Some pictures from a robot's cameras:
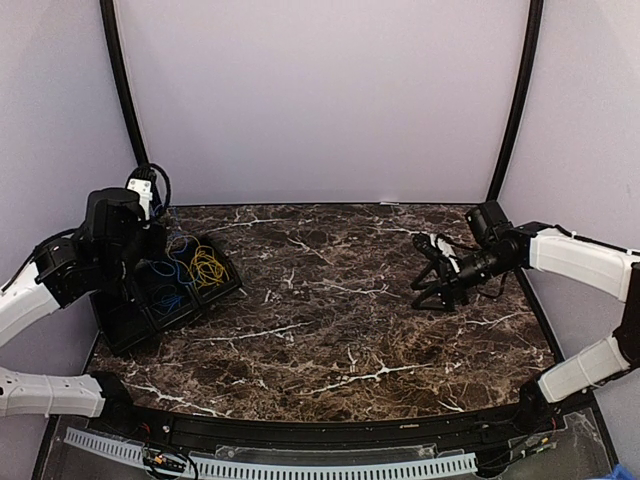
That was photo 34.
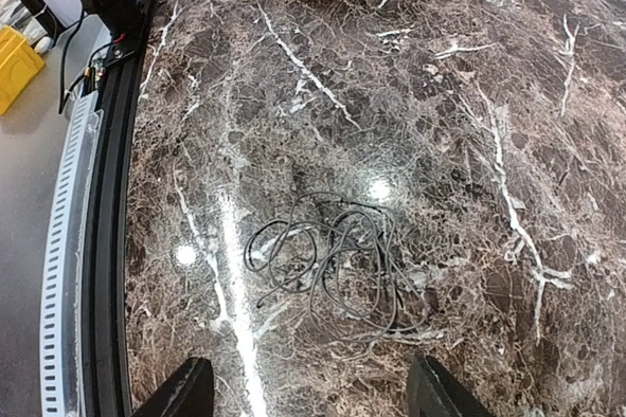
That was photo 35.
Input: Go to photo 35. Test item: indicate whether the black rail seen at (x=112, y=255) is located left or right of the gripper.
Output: Looks like left.
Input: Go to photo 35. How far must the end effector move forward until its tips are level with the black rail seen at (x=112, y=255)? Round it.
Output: 20 centimeters along the approach axis.
